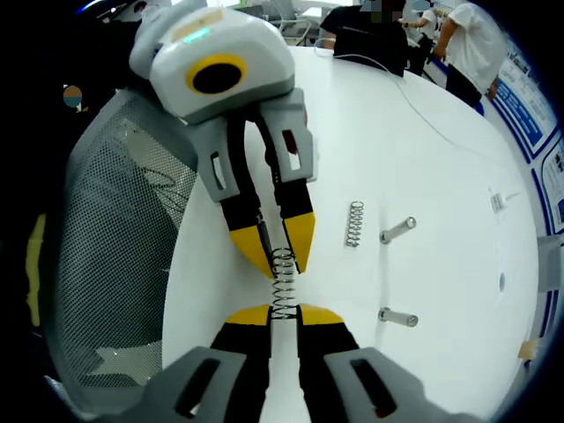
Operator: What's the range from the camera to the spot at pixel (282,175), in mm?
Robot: 113mm.
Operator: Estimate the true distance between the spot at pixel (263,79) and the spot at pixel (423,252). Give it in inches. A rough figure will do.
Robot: 10in
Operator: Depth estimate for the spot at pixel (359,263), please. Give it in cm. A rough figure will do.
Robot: It's 19cm away.
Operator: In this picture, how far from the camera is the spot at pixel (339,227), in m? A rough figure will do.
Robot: Roughly 0.21m.
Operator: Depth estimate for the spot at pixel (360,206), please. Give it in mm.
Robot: Maybe 208mm.
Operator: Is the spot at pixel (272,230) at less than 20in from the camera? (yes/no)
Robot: yes
